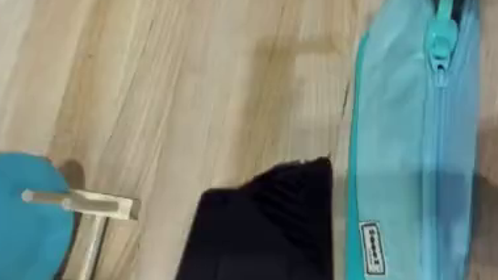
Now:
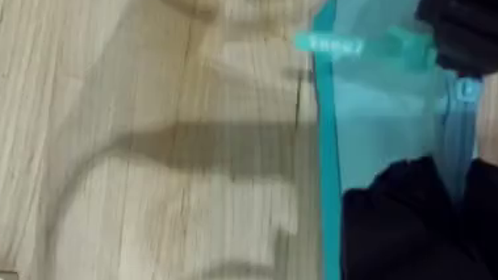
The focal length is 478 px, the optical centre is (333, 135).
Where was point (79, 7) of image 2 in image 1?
[201, 23]
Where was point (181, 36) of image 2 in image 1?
[267, 47]
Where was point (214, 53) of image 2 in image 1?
[289, 60]
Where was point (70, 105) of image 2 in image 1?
[187, 89]
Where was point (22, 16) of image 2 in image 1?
[164, 27]
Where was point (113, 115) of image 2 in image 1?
[215, 98]
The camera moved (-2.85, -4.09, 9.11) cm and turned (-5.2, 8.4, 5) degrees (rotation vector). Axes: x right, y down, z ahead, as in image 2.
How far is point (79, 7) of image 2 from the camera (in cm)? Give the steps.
In image 1: (201, 23)
Lens distortion: small
With the camera's turn undone = (201, 23) rotated by (5.2, -8.4, -5) degrees = (105, -15)
Disparity in x = 105 − 79 = 26 px
Pixels from centre = 105 − 333 = -228 px
Depth = (focal length × move right − pixels from centre × move ahead) / disparity = (478 × (-2.85) − (-228) × 9.11) / 26 = (-1362.3 − (-2077.08)) / 26 = 714.78 / 26 = 27.5 cm
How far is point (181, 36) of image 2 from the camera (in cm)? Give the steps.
In image 1: (267, 47)
Lens distortion: small
With the camera's turn undone = (267, 47) rotated by (5.2, -8.4, -5) degrees = (181, 7)
Disparity in y = 7 − 36 = -29 px
Pixels from centre = 7 − 135 = -128 px
Depth = (focal length × move down − pixels from centre × move ahead) / disparity = (478 × (-4.09) − (-128) × 9.11) / (-29) = (-1955.02 − (-1166.08)) / (-29) = -788.94 / (-29) = 27.2 cm
